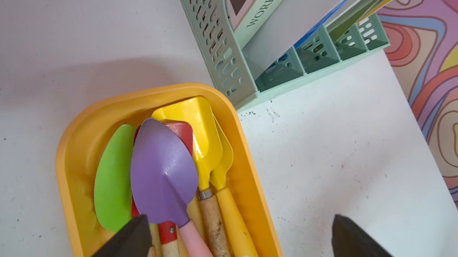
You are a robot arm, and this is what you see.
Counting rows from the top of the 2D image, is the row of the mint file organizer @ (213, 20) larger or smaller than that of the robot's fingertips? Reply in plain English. The row number is smaller for the mint file organizer @ (213, 20).
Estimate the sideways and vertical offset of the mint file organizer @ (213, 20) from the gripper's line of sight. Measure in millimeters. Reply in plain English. The in-plane displacement between the gripper axis and the mint file organizer @ (213, 20) amounts to 31mm to the left and 60mm up.
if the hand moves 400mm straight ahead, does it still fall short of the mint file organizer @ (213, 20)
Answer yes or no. no
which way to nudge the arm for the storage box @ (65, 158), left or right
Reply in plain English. The storage box @ (65, 158) lies to the gripper's left.
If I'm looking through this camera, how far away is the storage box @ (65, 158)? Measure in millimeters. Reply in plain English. The z-distance from the camera to the storage box @ (65, 158) is 164mm.
